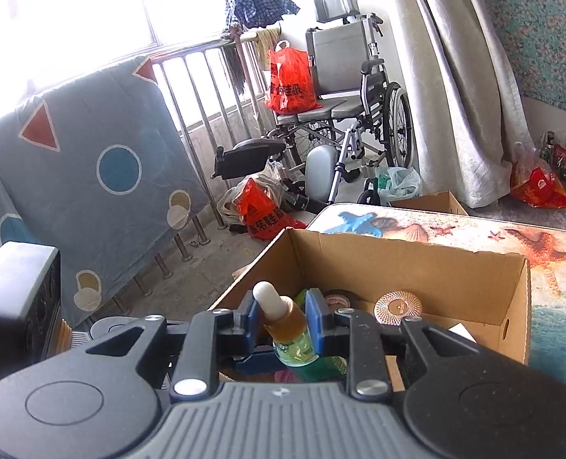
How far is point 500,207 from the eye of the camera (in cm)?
117.2

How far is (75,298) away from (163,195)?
64.3cm

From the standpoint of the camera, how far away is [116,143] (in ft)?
3.82

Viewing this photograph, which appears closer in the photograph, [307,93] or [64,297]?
[64,297]

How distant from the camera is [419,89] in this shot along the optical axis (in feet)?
3.50

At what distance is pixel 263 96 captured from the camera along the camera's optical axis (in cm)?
193.1

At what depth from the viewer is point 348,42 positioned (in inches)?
58.20

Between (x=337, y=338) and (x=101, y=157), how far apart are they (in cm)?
133.2

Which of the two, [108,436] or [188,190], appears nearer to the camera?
[108,436]

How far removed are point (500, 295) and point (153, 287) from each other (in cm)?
147.3

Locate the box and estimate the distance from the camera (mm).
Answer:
(516,303), 246 mm

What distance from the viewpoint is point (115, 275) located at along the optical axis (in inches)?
48.21

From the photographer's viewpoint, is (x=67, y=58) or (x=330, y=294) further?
(x=67, y=58)

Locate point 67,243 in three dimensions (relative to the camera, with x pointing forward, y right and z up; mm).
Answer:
(1028, -870, -61)

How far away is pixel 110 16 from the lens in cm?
119.4

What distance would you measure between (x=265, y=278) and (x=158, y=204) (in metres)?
1.15

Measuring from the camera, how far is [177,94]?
1.44 meters

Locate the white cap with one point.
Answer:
(267, 295)

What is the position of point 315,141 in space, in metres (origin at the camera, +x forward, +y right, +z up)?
(1.904, 0.210, 0.558)
